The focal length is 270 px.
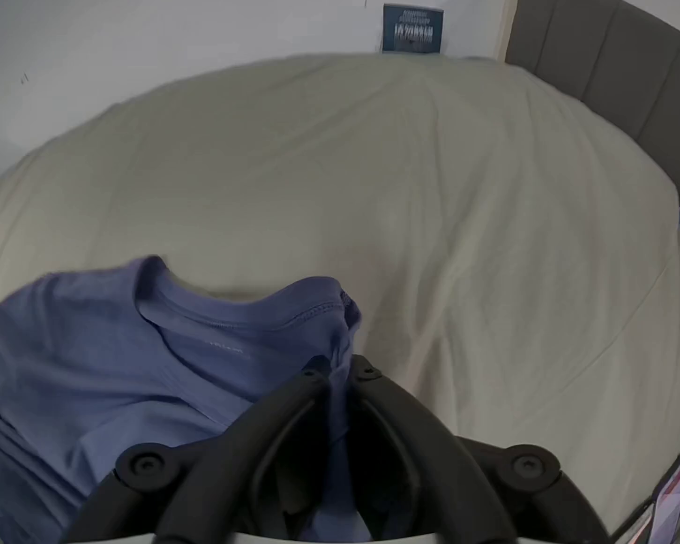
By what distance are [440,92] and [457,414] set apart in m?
0.40

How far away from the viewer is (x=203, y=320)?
0.499 feet

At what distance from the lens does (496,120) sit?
268 mm

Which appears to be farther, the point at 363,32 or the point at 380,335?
the point at 363,32

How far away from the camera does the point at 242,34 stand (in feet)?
1.51

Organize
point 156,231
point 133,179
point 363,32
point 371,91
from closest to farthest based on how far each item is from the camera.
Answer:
point 156,231 → point 133,179 → point 371,91 → point 363,32

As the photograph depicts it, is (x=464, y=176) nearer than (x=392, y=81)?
Yes

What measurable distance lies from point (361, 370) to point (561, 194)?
0.26 metres

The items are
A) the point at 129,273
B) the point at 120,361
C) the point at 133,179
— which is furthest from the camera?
the point at 133,179

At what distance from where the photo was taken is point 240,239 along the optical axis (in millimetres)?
190

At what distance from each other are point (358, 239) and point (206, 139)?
9.44 inches

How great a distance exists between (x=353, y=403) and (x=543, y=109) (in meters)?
0.49

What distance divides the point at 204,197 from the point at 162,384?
16.2 centimetres

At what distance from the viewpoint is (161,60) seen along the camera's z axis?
453 mm

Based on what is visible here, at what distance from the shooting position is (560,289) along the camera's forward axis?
15.5 cm

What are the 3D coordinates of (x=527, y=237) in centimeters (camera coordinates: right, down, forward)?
(15.0, -2.4, 17.8)

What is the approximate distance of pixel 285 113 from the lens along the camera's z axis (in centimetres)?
29.1

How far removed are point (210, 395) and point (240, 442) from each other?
0.307 feet

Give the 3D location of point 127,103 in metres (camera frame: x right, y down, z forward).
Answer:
(-0.538, -0.407, 0.431)

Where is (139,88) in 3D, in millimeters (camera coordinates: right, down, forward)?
(-577, -505, 488)

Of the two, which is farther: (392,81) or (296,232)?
(392,81)

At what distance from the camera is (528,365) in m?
0.14

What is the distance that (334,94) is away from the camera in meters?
0.32
